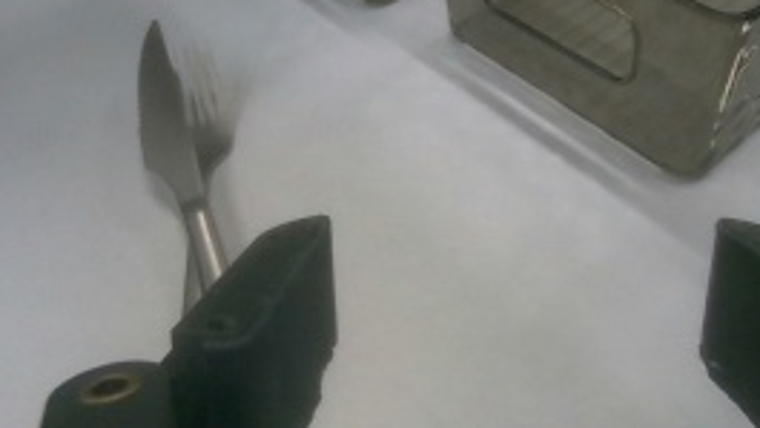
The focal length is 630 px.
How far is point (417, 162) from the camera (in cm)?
26.7
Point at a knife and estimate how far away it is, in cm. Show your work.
Location: (170, 159)
Edges: (145, 163), (192, 151)
Apparent span = √((192 - 145)² + (163 - 151)²) = 49 px
Actual span ≈ 2.0 cm
Depth = focal length × actual span / apparent span = 630 × 2.0 / 49 = 25.7 cm
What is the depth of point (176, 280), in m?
0.24
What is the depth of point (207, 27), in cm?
34.4
